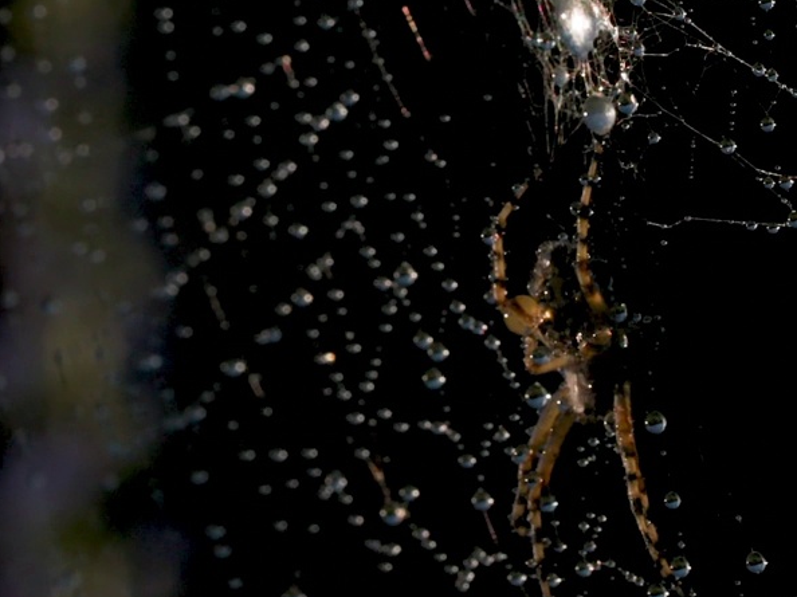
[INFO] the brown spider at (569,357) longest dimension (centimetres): 3
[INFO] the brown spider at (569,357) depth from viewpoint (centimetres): 7
